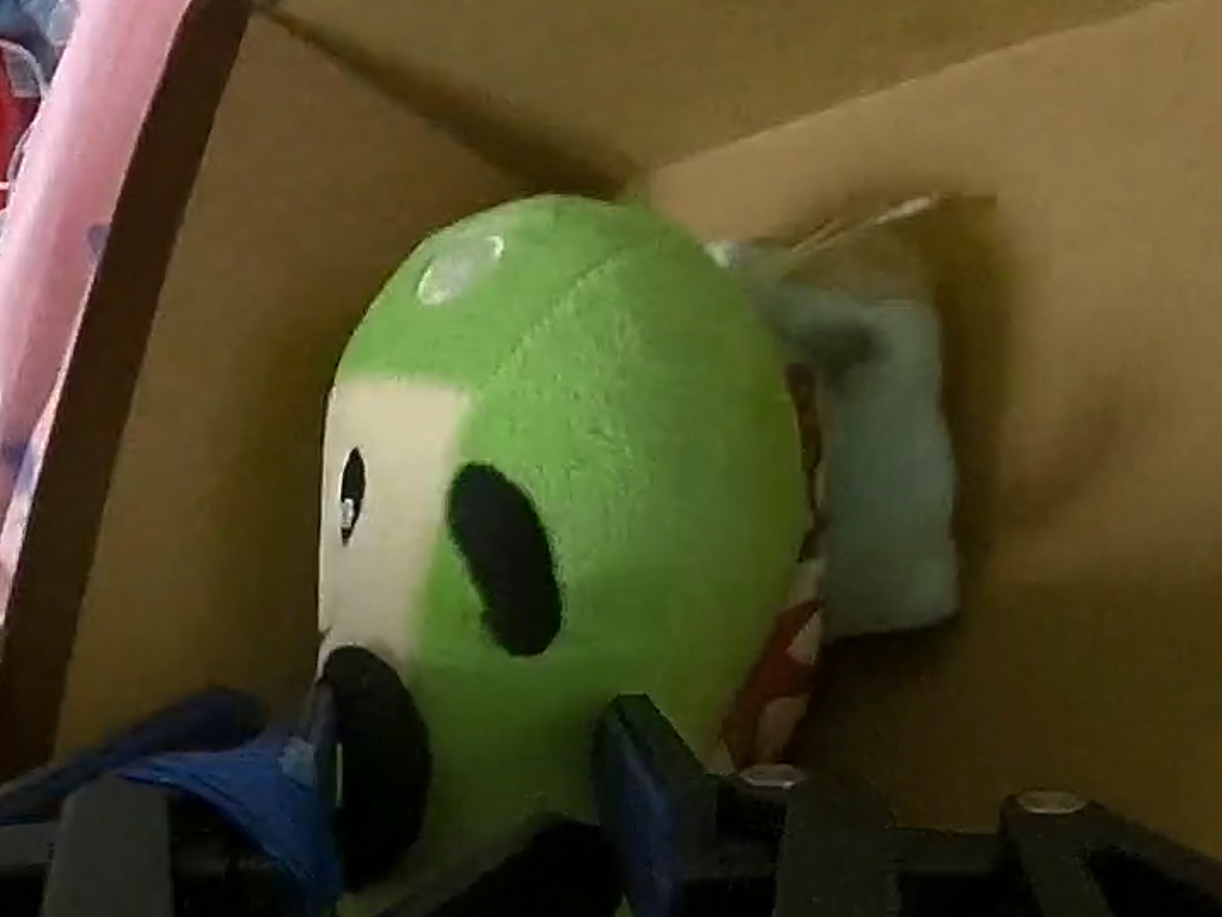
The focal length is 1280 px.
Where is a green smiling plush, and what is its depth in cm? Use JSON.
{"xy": [559, 495], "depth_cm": 14.5}
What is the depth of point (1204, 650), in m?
0.166
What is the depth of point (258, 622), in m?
0.239
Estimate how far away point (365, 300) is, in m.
0.271
